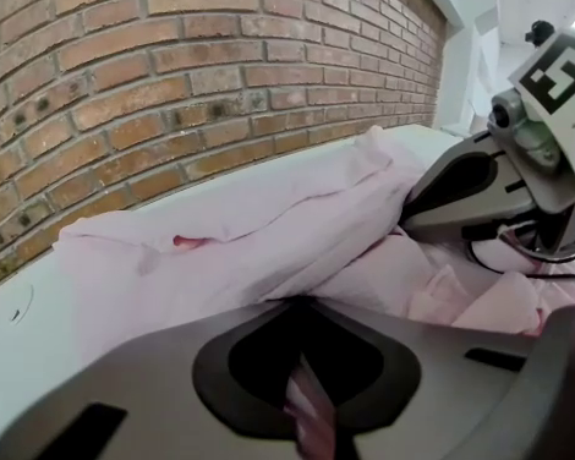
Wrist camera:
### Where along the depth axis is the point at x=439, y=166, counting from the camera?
11.5 cm

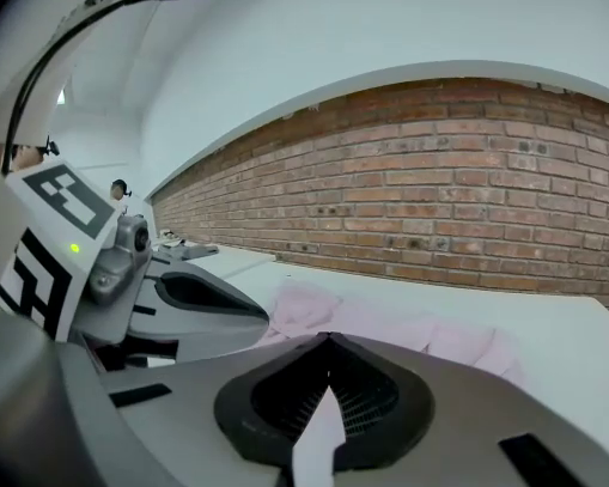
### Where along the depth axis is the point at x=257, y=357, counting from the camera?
8.1 cm

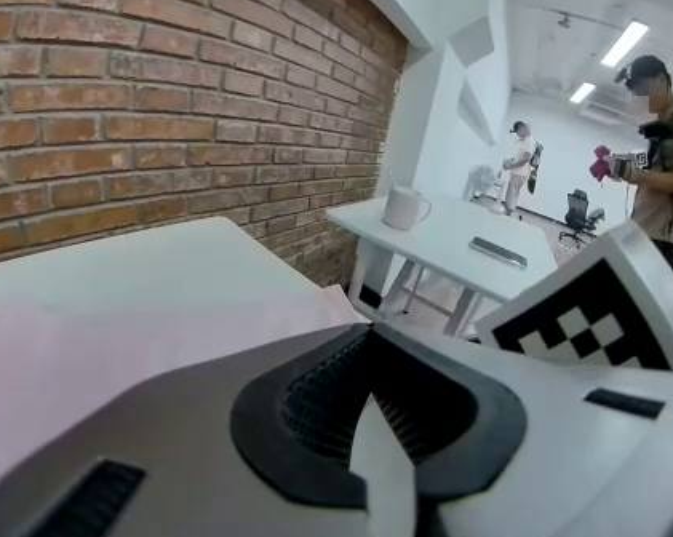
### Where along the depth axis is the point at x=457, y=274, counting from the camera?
41.8 cm

